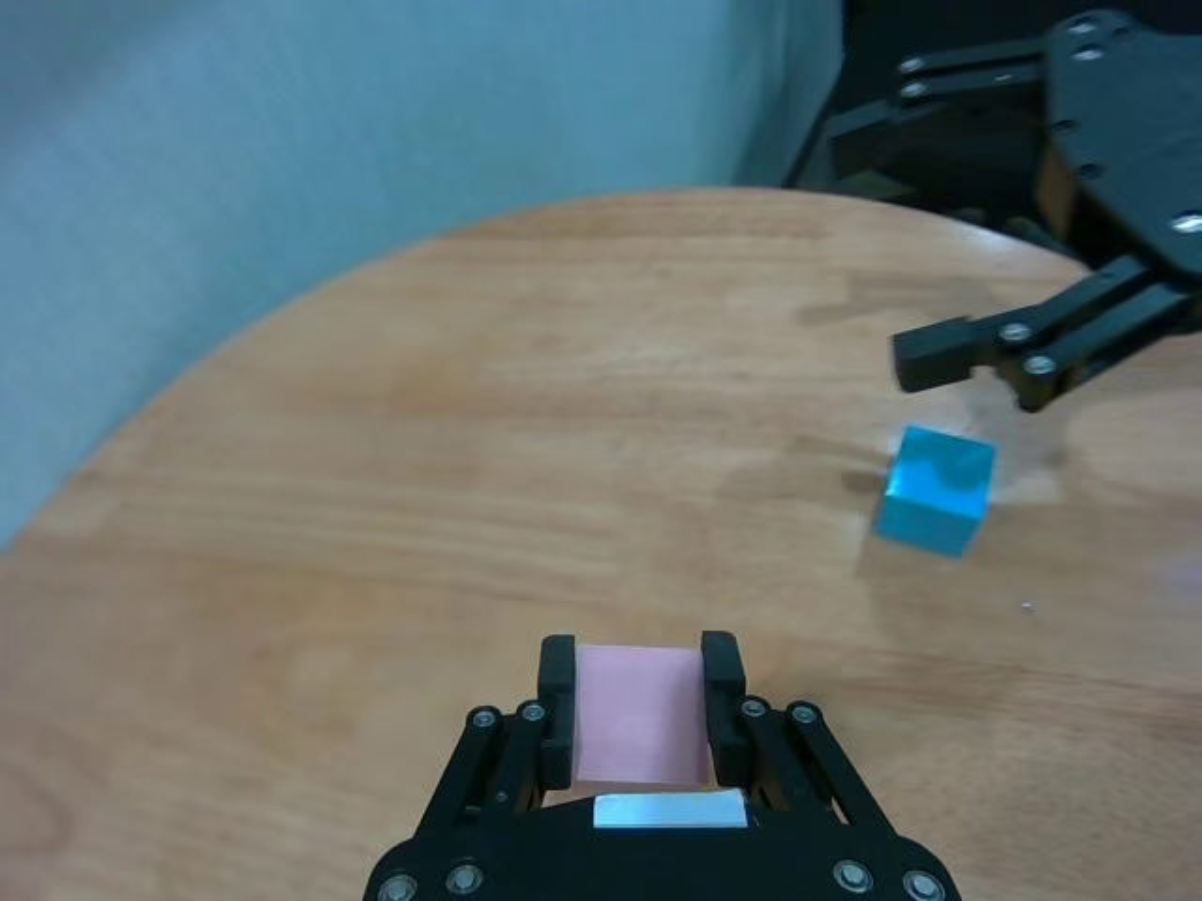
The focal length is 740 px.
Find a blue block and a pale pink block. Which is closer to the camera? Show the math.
Blue block: at (936, 492), depth ≈ 23.9 cm
Pale pink block: at (641, 704), depth ≈ 16.1 cm
Depths: 16.1 < 23.9
Closer to the camera: pale pink block
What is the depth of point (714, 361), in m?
0.321
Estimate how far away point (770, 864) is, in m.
0.100
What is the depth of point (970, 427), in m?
0.283
